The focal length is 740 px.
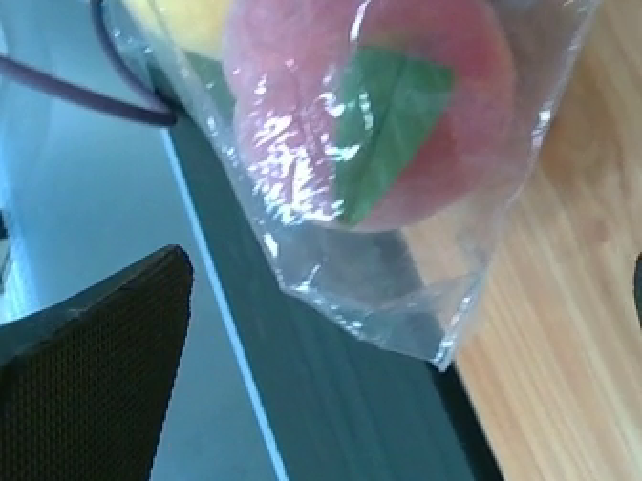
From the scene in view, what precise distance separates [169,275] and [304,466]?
205 millimetres

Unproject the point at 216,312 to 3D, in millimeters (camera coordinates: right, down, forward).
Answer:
(-49, 34, 375)

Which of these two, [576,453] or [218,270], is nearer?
[576,453]

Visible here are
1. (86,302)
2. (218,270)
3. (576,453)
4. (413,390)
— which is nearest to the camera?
(86,302)

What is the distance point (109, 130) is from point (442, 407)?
302 mm

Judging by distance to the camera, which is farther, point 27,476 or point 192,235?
point 192,235

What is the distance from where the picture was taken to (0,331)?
4.19 inches

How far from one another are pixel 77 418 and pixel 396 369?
0.538ft

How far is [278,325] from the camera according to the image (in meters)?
0.323

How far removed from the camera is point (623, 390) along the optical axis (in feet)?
0.604

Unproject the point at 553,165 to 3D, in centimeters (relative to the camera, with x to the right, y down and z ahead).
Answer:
(6.1, -2.0, 19.0)

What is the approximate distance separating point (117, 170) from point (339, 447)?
245 millimetres

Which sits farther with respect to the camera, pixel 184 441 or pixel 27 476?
pixel 184 441

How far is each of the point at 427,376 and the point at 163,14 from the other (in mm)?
139

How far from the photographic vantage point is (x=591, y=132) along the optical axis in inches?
6.98

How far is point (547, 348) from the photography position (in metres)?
0.204

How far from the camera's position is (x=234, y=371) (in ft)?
1.215

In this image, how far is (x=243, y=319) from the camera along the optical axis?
348 millimetres

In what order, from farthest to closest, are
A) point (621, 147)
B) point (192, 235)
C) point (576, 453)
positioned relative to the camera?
point (192, 235)
point (576, 453)
point (621, 147)

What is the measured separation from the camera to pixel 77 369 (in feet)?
0.353

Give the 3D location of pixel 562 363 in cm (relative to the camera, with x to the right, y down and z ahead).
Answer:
(6.6, 3.4, 20.0)

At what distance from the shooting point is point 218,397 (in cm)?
38.9

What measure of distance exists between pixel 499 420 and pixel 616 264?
0.229 ft
